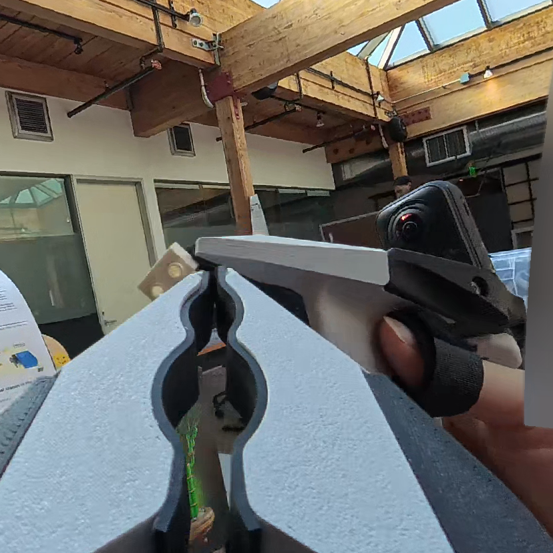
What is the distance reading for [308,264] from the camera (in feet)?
0.556

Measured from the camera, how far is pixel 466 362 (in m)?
0.182

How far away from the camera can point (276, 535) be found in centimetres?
6.7

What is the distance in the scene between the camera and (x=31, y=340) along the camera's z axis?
0.728 metres

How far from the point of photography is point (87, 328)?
3961 mm
